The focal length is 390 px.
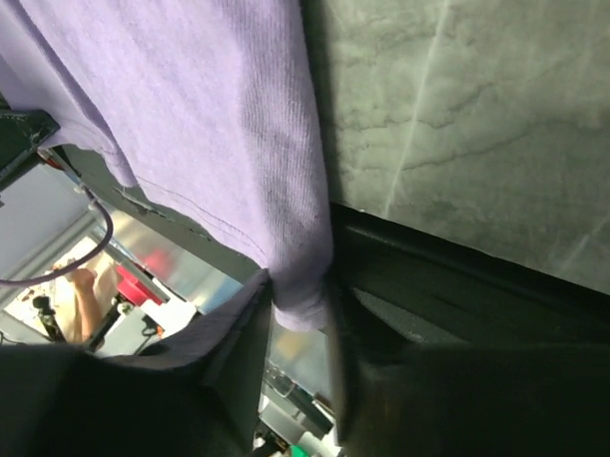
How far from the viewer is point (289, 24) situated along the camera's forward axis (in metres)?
0.069

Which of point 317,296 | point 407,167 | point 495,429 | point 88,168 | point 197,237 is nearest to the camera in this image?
point 495,429

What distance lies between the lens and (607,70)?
45mm

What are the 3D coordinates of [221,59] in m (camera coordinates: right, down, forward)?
(-0.019, -0.038, 0.089)

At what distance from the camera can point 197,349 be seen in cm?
7.4

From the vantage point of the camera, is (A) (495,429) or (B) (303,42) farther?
(B) (303,42)

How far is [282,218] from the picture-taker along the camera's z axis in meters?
0.113

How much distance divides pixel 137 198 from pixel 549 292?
0.268m

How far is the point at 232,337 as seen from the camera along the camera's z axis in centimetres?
8.4

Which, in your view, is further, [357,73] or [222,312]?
[222,312]

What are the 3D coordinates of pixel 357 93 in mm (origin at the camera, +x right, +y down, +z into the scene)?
(10, -26, 74)

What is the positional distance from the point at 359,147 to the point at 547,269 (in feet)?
0.151

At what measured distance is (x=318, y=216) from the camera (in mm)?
108

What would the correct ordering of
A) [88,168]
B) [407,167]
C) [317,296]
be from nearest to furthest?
[407,167] < [317,296] < [88,168]

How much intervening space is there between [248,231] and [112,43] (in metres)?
0.081

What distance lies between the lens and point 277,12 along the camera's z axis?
6.8 cm

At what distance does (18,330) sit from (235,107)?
0.912 metres

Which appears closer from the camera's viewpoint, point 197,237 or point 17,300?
point 197,237

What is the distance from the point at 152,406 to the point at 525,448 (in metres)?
0.042

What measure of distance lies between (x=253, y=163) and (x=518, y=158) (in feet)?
0.207

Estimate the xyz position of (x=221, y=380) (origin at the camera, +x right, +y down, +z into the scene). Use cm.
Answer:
(-1.5, 2.8, 7.1)

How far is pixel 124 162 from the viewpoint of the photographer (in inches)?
8.06

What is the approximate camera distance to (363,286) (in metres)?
0.143
